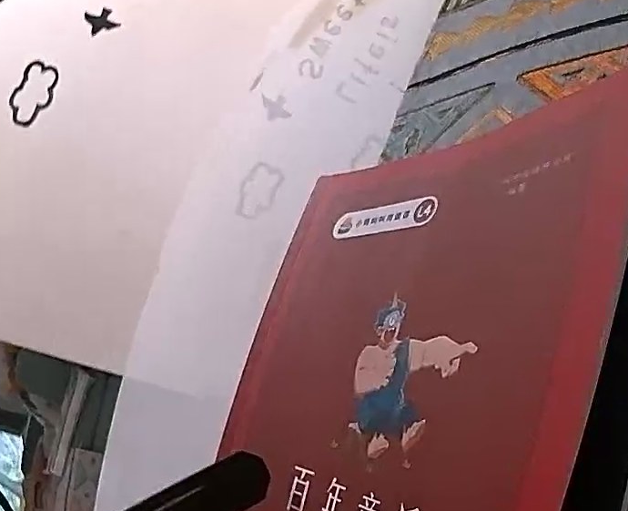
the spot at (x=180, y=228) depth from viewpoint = 58.3 centimeters
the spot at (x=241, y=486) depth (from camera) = 16.0 centimeters
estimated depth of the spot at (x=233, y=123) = 58.9 centimeters
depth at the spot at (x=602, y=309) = 9.7 centimeters
